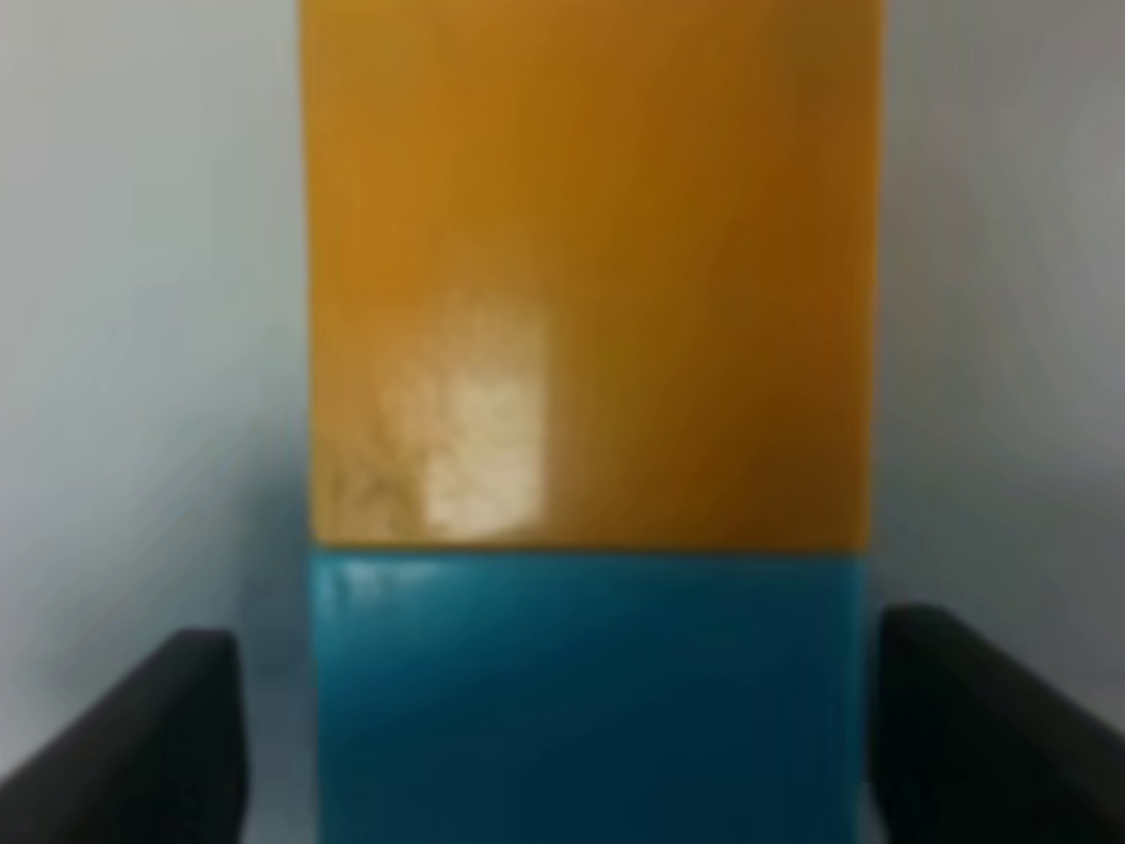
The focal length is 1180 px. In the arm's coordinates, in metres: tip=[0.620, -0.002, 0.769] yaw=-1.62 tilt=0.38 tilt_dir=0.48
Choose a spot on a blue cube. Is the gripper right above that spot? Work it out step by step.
Blue cube: pixel (582, 678)
Spot straight below the gripper: (532, 674)
Offset right in the image ≈ 0.008 m
Offset up in the image ≈ 0.008 m
Image right, in the arm's axes = (cos(yaw), sin(yaw)) = (cos(-1.62), sin(-1.62)) = (-0.049, -0.999)
Image up, in the arm's axes = (-sin(yaw), cos(yaw)) = (0.999, -0.049)
Move = offset right × image right + offset up × image up = 0.008 × (-0.049, -0.999) + 0.008 × (0.999, -0.049) = (0.008, -0.008) m
Goal = tip + move = (0.620, -0.002) + (0.008, -0.008) = (0.628, -0.010) m
Length of the move = √(0.008² + (-0.008)²) = 0.011 m
Lined up (within 0.02 m)? 0.011 < 0.02, so yes
